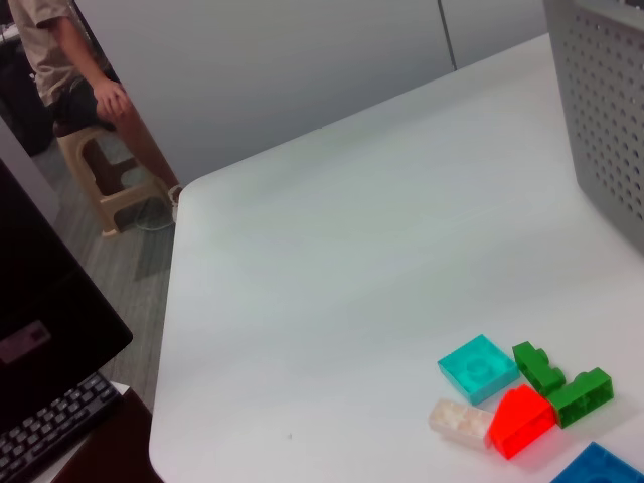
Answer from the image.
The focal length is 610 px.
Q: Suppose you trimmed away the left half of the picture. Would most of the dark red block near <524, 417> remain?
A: yes
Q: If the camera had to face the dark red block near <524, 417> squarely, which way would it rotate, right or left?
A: right
